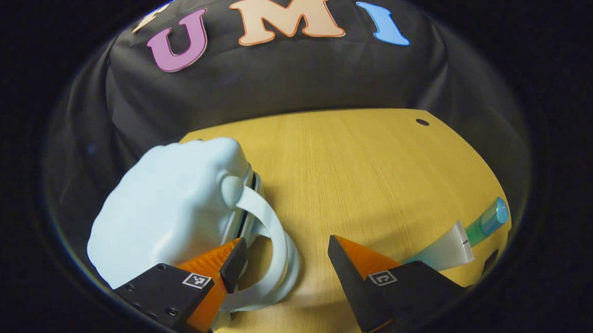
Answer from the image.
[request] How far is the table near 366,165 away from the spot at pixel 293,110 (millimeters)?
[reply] 347 mm.
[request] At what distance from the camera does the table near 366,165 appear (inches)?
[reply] 12.2 in.
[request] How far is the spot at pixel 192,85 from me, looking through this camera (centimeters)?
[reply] 41.2 cm.
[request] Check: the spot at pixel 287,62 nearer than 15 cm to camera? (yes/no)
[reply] No.
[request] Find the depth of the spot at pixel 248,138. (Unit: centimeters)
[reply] 45.7 cm.
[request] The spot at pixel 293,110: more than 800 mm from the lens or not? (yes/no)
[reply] No.
